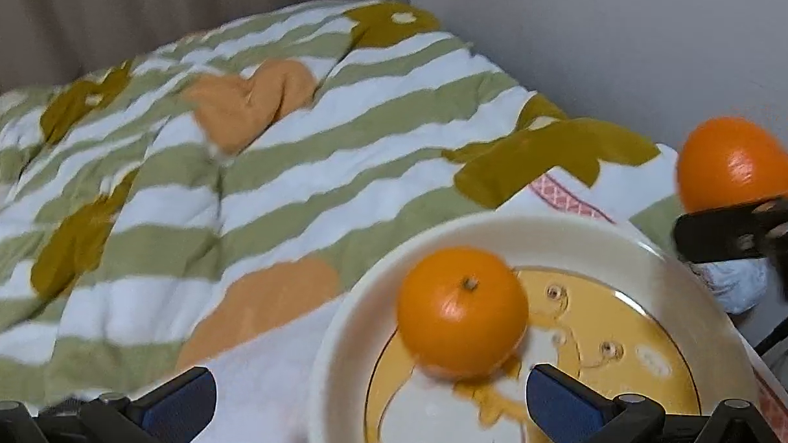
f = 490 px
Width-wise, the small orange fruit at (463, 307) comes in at 0.057 meters.
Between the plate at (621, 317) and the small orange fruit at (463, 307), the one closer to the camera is the small orange fruit.
